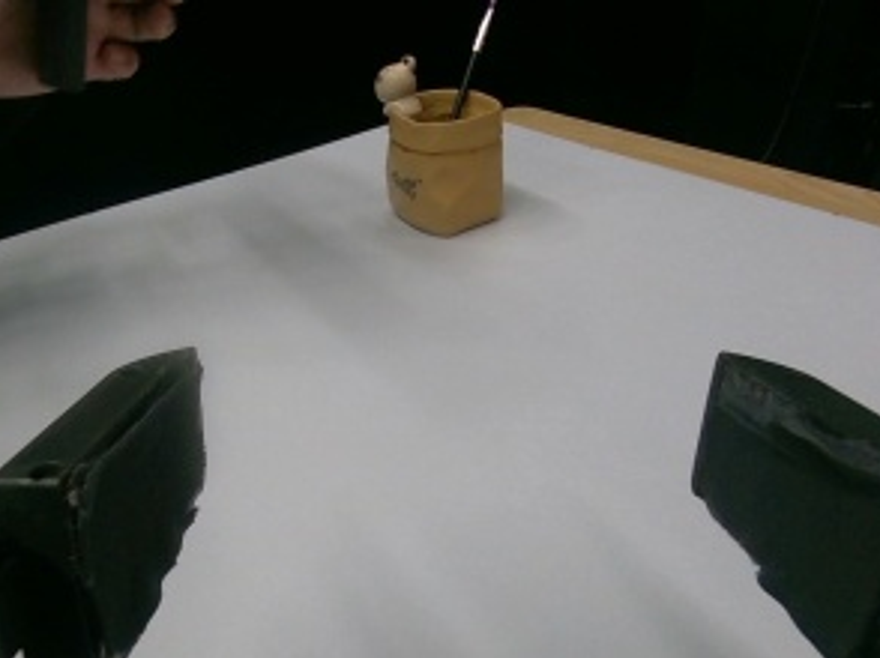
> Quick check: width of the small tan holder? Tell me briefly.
I'd say 74 mm.
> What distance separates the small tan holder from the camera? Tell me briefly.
The camera is 411 mm from the small tan holder.
